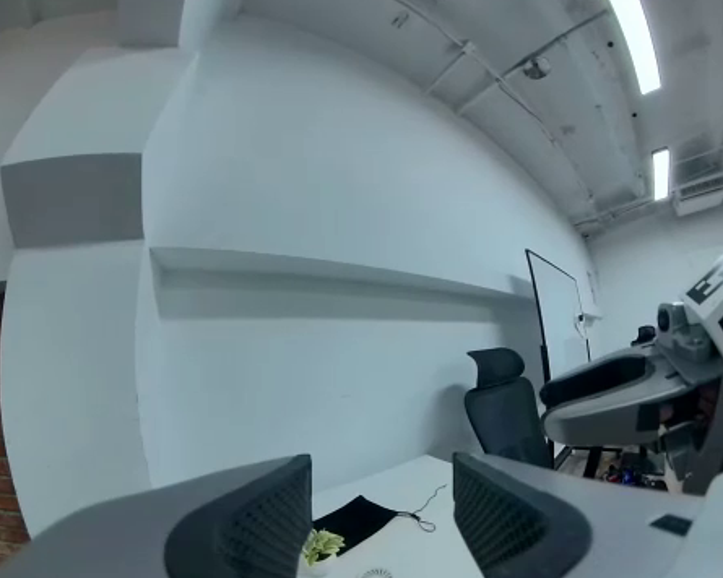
the surface at <450, 557> vs the surface at <359, 351> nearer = The surface at <450, 557>.
camera-nearest of the surface at <460, 294> and the surface at <592, 401> = The surface at <592, 401>.
camera-to-surface at <163, 232> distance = 55.1 cm.
